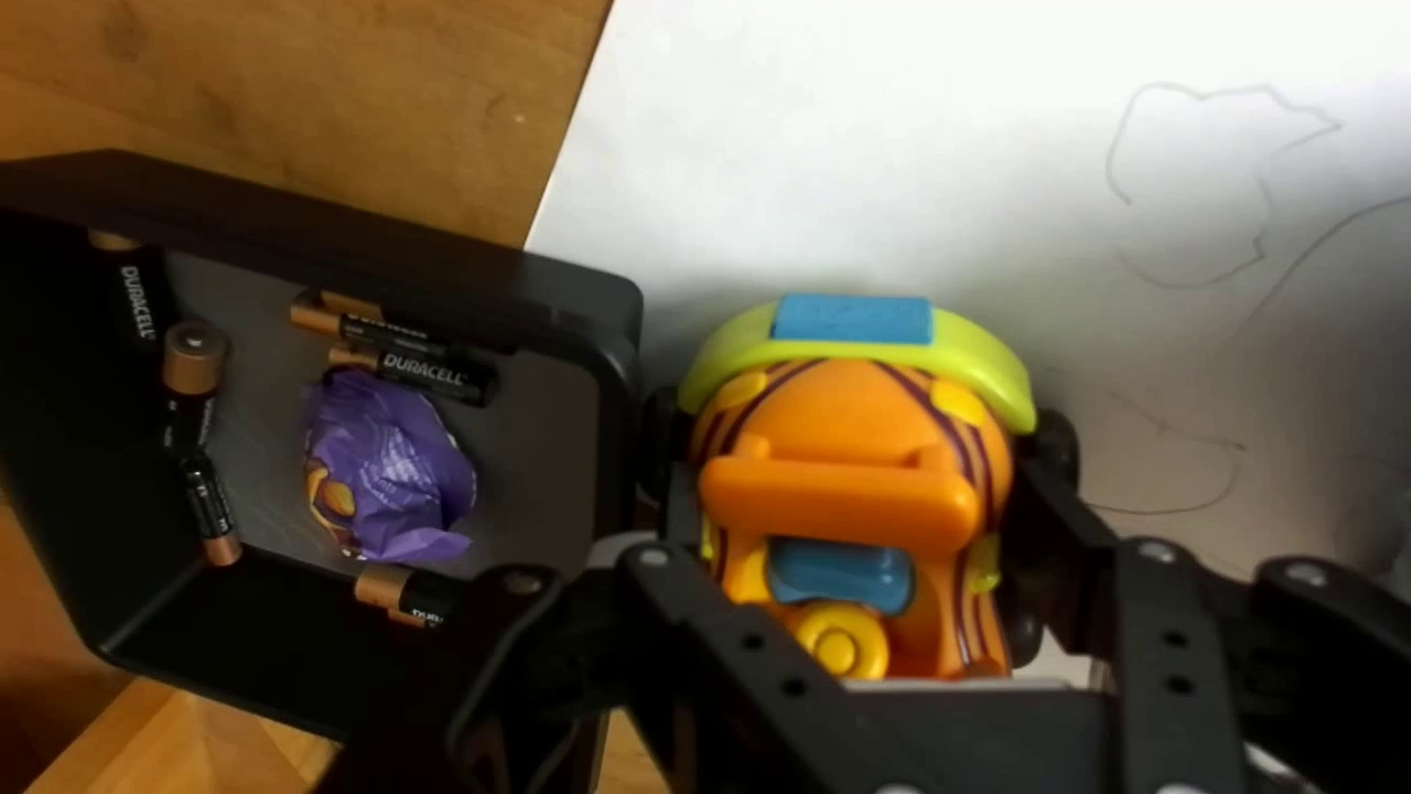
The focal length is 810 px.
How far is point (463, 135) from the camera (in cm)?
18.3
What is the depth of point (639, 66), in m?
0.16
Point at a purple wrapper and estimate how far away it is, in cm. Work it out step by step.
Pixel: (389, 470)
Edges: (390, 384), (390, 560)
Apparent size = 560 − 384 = 176 px
True size ≈ 4.7 cm
Distance from the camera = focal length × true size ÷ apparent size = 810 × 4.7 ÷ 176 = 21.6 cm
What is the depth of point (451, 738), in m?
0.09
